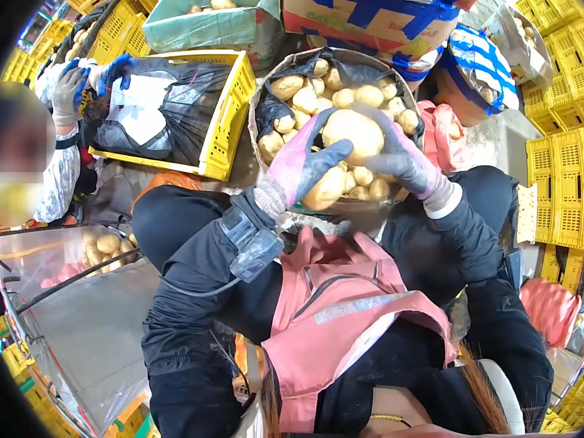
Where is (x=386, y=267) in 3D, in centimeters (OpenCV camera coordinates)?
(21.0, 11.0, 46.6)

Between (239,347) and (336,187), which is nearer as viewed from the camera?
(336,187)

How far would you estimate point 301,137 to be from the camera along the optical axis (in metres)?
0.294

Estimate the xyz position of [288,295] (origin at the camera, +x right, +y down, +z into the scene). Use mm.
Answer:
(-8, 149, 419)

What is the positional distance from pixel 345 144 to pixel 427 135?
0.505m

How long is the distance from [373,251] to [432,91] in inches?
28.53

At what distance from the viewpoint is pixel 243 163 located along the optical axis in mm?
807

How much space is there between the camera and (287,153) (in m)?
0.290

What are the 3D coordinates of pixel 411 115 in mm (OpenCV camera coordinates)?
(310, -275, 484)

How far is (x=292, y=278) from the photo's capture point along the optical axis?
45.2 cm

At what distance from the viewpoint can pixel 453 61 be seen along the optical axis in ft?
1.520

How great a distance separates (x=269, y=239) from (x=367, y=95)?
0.491 meters

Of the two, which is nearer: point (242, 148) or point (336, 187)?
point (336, 187)

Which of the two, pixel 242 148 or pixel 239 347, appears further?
pixel 242 148

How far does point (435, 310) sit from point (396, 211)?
0.436 meters

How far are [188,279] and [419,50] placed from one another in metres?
0.717

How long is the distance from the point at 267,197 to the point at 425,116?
648 mm

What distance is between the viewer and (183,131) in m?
0.518

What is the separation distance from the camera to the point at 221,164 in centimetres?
68.3

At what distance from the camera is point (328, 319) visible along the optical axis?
0.289 metres

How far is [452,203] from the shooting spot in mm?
270
